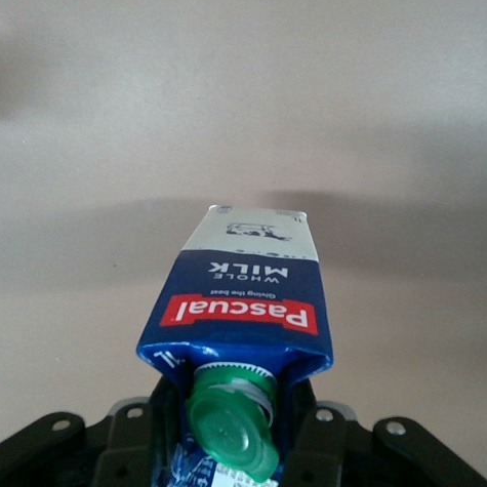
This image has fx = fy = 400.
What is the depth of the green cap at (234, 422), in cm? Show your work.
Physical size ≈ 2.8 cm
Endpoints: (187, 424), (271, 421)
Size in the image = √((271 - 187)² + (424 - 421)²) = 84 px
Depth = focal length × physical size / size in the image = 400 × 2.8 / 84 = 13.3 cm
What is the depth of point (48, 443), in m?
0.100
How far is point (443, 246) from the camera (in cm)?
44.1
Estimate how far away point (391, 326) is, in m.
0.472
